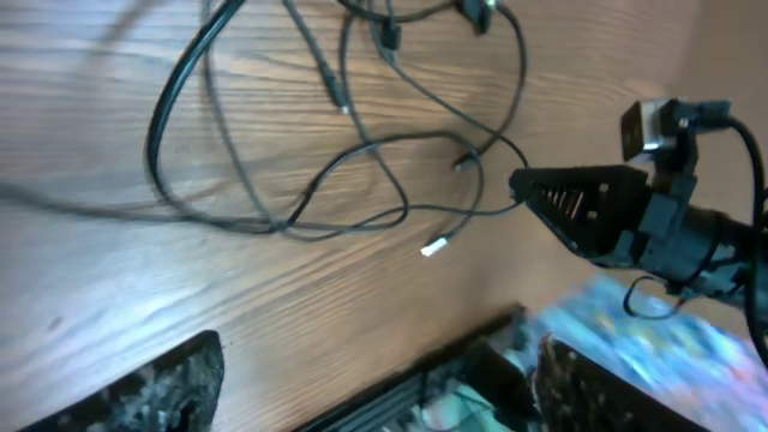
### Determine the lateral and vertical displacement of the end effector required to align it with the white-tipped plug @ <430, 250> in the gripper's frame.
It's 0.051 m right and 0.159 m down.

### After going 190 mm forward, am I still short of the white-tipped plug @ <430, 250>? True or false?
true

